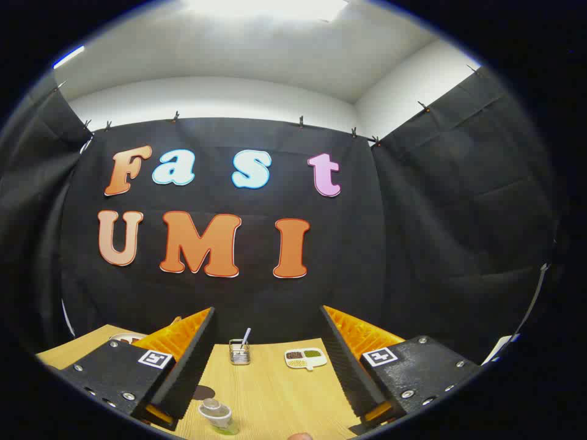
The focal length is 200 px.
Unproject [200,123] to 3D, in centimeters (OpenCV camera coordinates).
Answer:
(-51.4, -65.0, 94.1)

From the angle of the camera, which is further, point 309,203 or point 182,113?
point 182,113

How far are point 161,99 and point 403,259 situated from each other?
7.458ft

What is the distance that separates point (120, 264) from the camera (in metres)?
0.658

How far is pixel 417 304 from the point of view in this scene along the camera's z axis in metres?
0.727

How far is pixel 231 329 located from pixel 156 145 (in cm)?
114.7

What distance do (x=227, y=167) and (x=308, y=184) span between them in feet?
1.325

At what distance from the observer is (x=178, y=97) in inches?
48.83

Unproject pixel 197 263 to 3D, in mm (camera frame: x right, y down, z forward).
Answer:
(-391, 202, 736)

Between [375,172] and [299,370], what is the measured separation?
1.213m

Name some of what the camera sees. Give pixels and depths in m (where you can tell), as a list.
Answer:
- white divided dish [305,359]: 0.575 m
- small wire holder [239,351]
- dark round coaster [203,392]
- wooden table [269,390]
- small clear bottle [217,416]

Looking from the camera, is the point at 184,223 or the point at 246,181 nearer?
the point at 184,223

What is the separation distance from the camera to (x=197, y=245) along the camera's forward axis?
0.756 m

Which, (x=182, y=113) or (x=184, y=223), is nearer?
(x=184, y=223)

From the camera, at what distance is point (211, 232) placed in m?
0.785

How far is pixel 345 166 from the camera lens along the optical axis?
3.543 feet

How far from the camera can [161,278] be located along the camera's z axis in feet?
2.256

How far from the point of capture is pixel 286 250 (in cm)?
85.0
